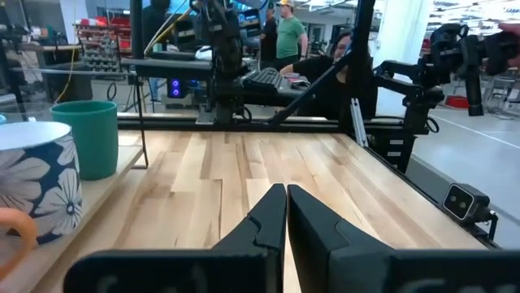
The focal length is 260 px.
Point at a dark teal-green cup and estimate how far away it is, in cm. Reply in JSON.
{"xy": [89, 115], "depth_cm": 34.5}
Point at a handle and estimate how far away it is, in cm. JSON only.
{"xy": [15, 219], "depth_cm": 18.6}
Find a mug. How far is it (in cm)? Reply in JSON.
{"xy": [41, 184], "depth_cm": 24.2}
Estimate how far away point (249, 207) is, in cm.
34.4
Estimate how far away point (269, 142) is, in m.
0.554
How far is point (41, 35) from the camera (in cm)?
347.1
